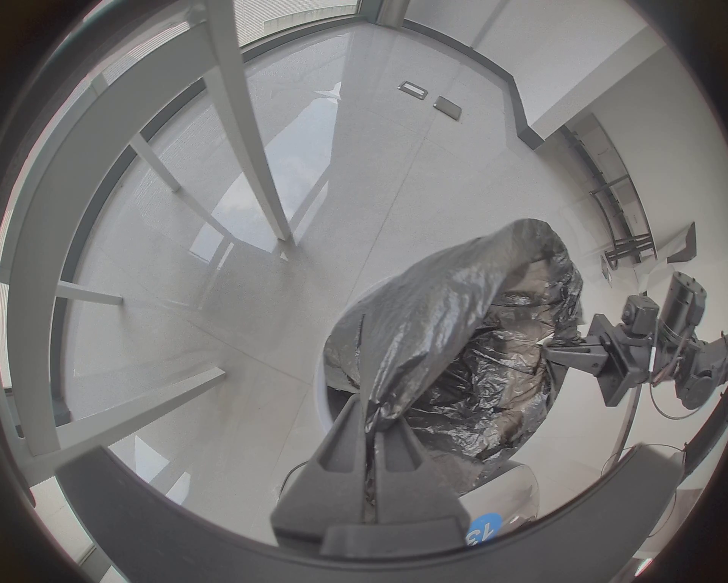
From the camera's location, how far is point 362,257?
46.5 cm

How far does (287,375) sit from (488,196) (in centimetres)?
82.3

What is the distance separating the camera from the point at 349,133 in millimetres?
506

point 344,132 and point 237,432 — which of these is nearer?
point 237,432

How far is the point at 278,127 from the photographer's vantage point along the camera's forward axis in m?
0.462

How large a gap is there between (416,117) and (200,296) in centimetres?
90.9

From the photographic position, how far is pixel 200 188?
0.394 metres

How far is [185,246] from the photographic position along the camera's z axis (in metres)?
0.372

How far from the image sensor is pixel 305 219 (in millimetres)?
446

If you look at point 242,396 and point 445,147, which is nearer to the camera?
point 242,396

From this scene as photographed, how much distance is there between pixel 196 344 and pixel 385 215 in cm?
55.7

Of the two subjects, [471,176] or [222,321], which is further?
[471,176]

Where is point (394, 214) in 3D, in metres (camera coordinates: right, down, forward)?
(0.079, -0.206, 0.497)

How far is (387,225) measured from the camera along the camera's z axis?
0.489 meters

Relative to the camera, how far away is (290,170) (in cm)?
45.4

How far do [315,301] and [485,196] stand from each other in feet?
2.151

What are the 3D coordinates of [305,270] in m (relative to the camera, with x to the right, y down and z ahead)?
(-0.131, -0.049, 0.432)

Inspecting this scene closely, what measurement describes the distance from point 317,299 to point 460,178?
23.67 inches

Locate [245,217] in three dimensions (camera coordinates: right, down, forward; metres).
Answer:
(-0.288, -0.181, 0.414)

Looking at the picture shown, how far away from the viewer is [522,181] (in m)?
0.659

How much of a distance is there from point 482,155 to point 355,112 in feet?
1.698
